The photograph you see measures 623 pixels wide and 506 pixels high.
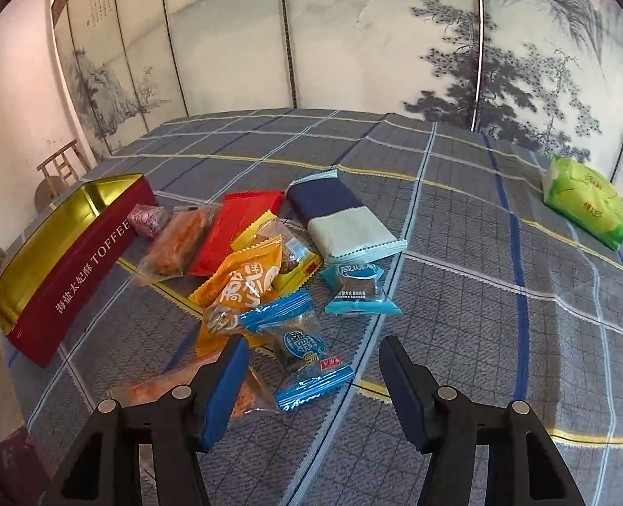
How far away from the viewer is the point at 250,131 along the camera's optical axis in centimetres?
46.0

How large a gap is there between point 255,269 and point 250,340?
4.2 cm

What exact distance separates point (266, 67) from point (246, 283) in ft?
2.521

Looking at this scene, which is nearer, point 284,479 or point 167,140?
point 284,479

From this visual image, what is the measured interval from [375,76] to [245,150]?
42.4 centimetres

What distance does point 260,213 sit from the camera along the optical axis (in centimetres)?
23.1

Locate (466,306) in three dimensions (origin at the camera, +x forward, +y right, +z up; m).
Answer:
(0.158, 0.105, -0.035)

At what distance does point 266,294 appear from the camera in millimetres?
155

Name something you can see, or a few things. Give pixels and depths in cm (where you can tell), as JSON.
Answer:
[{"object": "green bag", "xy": [586, 201]}, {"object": "checked tablecloth", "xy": [485, 323], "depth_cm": 14.7}]

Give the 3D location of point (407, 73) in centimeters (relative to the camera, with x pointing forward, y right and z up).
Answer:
(51.3, 22.9, 43.6)

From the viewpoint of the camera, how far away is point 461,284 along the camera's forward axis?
0.172m

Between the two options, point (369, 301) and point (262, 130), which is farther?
point (262, 130)

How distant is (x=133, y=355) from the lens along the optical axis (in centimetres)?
14.9

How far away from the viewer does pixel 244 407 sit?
0.115 metres

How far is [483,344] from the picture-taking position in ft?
0.445

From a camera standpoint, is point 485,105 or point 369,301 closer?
point 369,301

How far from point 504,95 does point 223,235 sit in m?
0.665

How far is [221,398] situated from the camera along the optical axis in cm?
7.7
